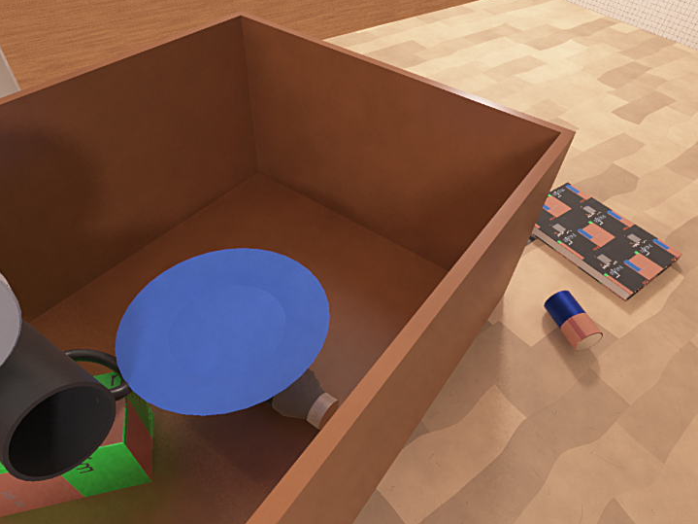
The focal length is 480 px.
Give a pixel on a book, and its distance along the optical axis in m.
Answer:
(602,241), 0.622 m

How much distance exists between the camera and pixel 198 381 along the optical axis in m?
0.36

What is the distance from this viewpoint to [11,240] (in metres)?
0.45

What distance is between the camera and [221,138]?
2.027ft

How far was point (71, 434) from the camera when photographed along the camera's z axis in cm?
33.1

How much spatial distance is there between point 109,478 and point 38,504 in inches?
2.37

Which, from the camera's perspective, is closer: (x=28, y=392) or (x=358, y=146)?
(x=28, y=392)

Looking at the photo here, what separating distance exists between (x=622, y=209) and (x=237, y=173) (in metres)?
0.56

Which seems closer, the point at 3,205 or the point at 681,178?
the point at 3,205

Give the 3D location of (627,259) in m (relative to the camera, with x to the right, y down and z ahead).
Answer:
(0.355, -0.004, 0.601)

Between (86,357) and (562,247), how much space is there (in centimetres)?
54.8

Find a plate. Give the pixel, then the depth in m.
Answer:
(222, 331), 0.398 m

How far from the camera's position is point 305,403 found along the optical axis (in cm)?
41.8

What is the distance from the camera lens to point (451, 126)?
471 mm

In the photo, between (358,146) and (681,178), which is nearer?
(358,146)

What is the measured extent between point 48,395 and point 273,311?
17.6cm

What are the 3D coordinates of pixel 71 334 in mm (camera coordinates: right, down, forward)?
(-290, 76, 500)

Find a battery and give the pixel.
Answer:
(573, 320)

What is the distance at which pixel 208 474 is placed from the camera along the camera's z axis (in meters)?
0.41

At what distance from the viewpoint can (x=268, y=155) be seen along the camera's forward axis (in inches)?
26.48

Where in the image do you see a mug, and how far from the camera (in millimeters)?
(53, 419), 342 millimeters
